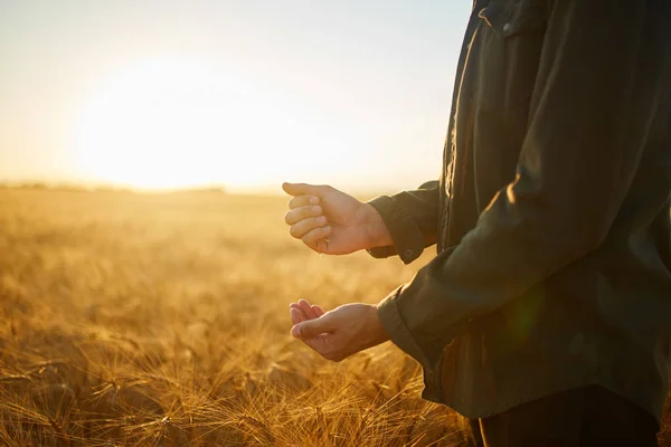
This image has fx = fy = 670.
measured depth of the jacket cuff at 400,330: 83.4 centimetres
